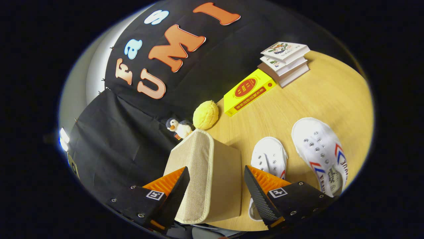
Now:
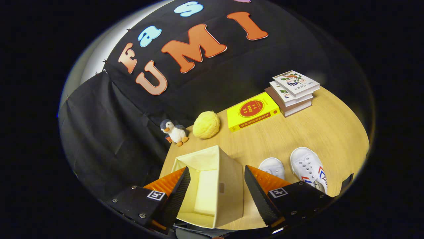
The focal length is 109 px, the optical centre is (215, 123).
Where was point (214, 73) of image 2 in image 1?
[203, 64]
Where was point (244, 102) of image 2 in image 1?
[239, 84]
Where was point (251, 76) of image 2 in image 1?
[240, 58]
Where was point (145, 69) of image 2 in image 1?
[142, 77]
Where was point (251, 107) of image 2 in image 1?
[244, 86]
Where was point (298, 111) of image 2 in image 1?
[296, 79]
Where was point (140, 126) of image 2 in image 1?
[152, 130]
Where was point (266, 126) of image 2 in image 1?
[263, 102]
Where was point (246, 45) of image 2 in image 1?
[224, 30]
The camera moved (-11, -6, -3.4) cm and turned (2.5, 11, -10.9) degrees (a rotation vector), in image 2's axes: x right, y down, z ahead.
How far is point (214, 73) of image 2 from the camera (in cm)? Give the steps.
In image 1: (203, 64)
Lens distortion: too large to triangulate
Depth ≈ 66.2 cm
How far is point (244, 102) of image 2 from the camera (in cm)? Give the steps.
In image 1: (239, 84)
Lens distortion: too large to triangulate
Depth ≈ 63.0 cm
